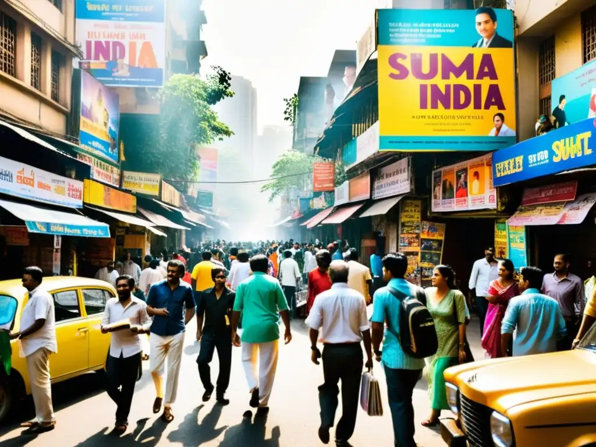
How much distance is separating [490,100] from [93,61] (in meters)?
13.6

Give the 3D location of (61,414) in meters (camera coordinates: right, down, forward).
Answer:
(-2.67, 2.16, 5.43)

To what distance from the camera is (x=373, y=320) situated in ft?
13.9

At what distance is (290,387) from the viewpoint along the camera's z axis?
6.54 metres

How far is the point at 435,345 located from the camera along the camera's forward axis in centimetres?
397

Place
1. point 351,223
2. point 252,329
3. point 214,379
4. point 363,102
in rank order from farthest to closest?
1. point 351,223
2. point 363,102
3. point 214,379
4. point 252,329

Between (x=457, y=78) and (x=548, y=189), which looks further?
(x=457, y=78)

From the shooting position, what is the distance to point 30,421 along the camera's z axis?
514 cm

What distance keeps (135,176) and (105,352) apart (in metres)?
15.2

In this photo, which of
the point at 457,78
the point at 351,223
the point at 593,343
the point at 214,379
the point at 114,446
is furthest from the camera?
the point at 351,223

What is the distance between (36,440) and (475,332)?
8.42 metres

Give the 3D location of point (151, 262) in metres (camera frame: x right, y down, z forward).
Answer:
(-3.37, 0.90, 11.06)

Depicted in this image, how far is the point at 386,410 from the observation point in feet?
18.8

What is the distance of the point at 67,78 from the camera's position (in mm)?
15492

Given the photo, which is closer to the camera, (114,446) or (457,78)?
(114,446)

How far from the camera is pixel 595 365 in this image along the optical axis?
11.0ft

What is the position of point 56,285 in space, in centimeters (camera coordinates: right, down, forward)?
(-299, 77, 598)

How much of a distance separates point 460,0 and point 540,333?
12.4 metres

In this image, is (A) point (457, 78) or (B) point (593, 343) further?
(A) point (457, 78)

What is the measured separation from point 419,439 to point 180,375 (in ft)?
12.6

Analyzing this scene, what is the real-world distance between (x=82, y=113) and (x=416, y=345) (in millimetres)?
14354

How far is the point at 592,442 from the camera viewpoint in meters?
2.73

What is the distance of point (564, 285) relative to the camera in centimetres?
650
